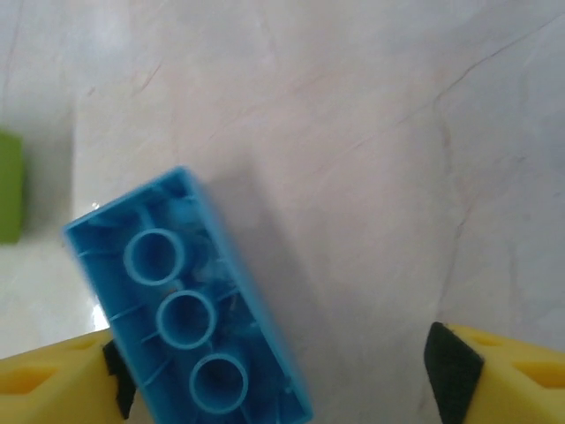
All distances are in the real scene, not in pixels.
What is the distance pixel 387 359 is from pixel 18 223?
111 mm

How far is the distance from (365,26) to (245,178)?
2.37 inches

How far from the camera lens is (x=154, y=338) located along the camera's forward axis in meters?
0.086

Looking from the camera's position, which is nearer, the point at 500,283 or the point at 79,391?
the point at 79,391

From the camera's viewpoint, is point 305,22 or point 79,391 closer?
point 79,391

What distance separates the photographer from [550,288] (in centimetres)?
10.0

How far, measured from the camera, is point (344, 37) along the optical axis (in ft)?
0.349

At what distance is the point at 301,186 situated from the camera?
103 mm

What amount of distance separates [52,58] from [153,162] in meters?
0.046

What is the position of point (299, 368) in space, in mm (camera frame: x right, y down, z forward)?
(6, 44, 98)

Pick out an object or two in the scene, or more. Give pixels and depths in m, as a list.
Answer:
- blue lego [190, 309]: 0.089 m

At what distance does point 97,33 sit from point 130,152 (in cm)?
4.0

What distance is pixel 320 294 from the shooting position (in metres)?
0.100

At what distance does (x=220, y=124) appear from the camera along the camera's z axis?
0.104 metres

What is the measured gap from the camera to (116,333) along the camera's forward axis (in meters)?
0.077

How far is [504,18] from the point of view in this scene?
10.7 cm

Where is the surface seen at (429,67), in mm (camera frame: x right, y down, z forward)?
(46, -45, 106)

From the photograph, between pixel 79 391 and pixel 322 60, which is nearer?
pixel 79 391
